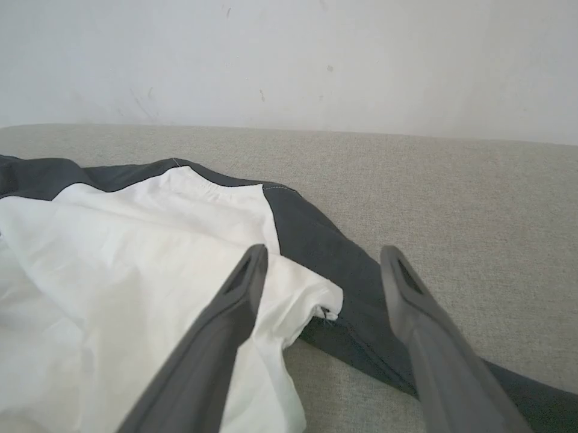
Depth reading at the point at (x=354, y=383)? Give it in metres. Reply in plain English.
About 0.178 m from the camera.
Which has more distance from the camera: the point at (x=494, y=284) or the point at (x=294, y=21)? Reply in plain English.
My answer is the point at (x=294, y=21).
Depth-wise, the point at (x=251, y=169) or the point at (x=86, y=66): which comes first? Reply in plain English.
It's the point at (x=251, y=169).
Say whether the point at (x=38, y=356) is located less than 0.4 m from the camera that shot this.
yes
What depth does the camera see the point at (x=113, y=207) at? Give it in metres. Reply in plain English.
Depth: 0.295 m.
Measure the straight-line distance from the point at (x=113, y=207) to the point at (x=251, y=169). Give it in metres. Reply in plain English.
About 0.138 m, straight-line.
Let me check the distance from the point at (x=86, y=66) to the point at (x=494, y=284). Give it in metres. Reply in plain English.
Just about 0.751 m.
